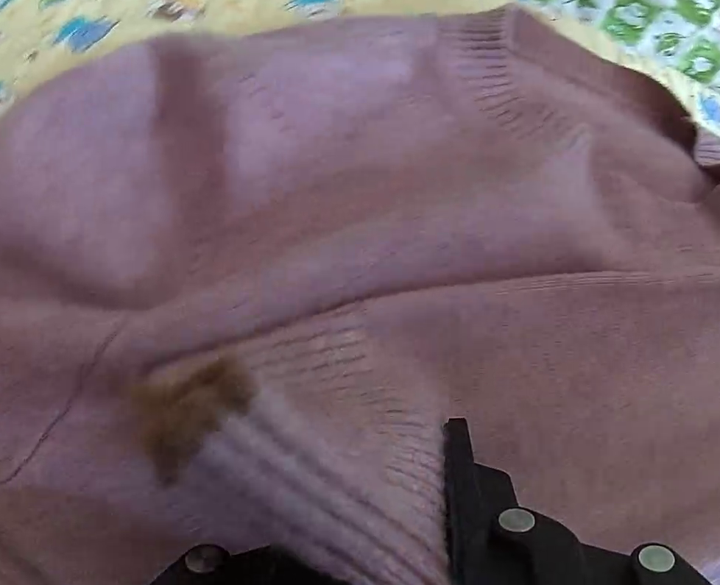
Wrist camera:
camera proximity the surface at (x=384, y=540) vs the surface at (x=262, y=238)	surface at (x=384, y=540)
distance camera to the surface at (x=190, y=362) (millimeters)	99
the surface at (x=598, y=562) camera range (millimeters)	60
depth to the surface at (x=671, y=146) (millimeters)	158
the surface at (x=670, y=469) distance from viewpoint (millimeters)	100
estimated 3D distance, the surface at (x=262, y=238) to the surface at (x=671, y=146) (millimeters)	173
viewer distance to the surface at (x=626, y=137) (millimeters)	156
